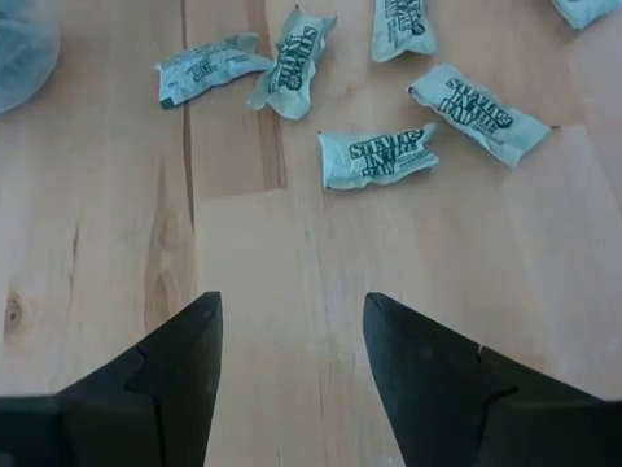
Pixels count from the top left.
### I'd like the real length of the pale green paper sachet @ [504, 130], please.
0.05 m.

